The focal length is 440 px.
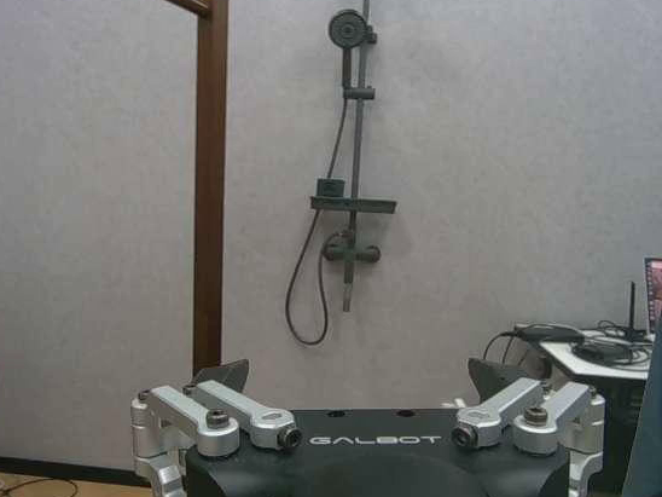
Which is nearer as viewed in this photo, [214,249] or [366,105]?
[214,249]

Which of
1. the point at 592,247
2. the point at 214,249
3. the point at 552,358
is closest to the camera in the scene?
the point at 214,249

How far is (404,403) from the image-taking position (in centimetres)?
148.8

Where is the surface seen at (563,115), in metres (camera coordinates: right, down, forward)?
(0.732, -0.419, 1.378)

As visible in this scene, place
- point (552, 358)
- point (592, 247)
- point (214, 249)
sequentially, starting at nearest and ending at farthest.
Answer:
point (214, 249) < point (552, 358) < point (592, 247)

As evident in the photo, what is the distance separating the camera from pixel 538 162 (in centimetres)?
139.4

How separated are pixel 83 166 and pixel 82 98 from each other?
22.7 cm

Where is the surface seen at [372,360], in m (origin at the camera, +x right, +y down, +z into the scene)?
(0.142, 0.380, 1.485)

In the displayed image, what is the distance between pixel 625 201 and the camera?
1386mm

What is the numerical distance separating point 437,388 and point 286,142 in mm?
966

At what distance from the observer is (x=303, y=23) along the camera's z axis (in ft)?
4.610

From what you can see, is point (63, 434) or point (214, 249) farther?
point (63, 434)

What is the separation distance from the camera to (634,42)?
1348mm

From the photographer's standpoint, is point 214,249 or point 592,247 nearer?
point 214,249

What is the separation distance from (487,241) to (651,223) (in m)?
0.511

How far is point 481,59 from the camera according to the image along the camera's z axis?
1380 millimetres

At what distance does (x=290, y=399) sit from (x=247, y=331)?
27.9cm

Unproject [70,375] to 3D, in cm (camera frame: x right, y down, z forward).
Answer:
(-93.6, 45.6, 154.9)

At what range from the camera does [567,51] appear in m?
1.362

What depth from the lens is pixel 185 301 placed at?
1.498m

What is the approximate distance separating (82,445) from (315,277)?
106.4 cm

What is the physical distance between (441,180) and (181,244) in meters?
0.894

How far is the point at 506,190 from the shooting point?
1.408 metres
